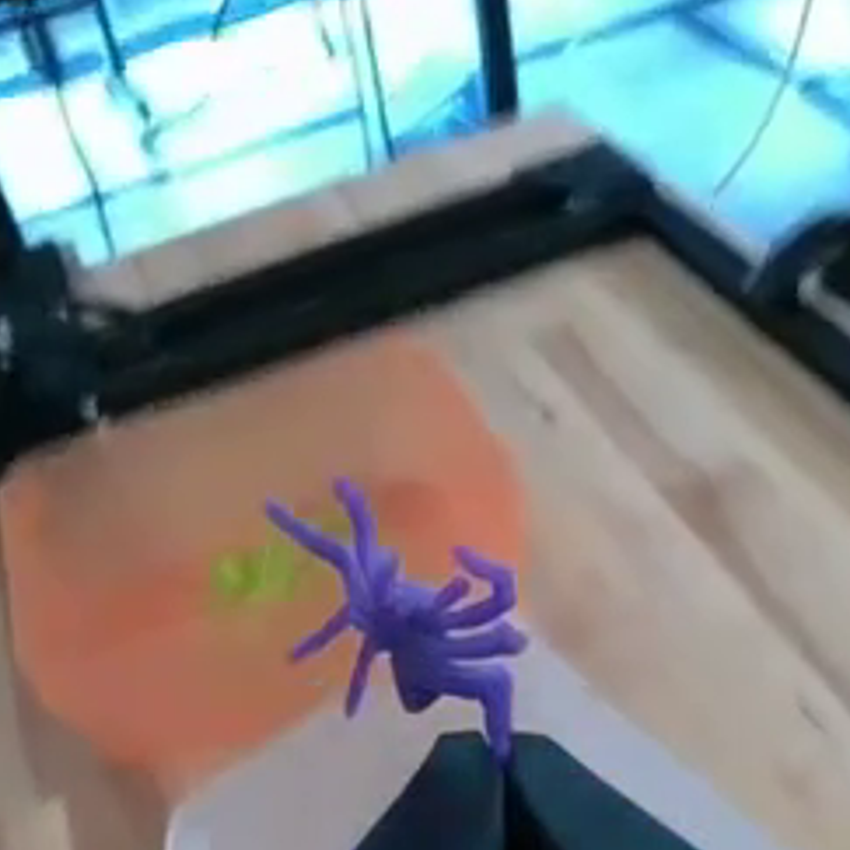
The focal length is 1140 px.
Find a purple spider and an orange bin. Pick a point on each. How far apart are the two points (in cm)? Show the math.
Purple spider: at (404, 617), depth ≈ 13.8 cm
Orange bin: at (162, 589), depth ≈ 49.0 cm
Gap in the image plane ≈ 10.3 cm
Depth gap = 49.0 - 13.8 = 35.2 cm
Distance = sqrt(gap in the image plane^2 + depth gap^2) = sqrt(10.3^2 + 35.2^2) = 36.7 cm
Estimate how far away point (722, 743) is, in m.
0.386
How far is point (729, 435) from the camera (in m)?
0.496
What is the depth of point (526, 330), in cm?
57.9
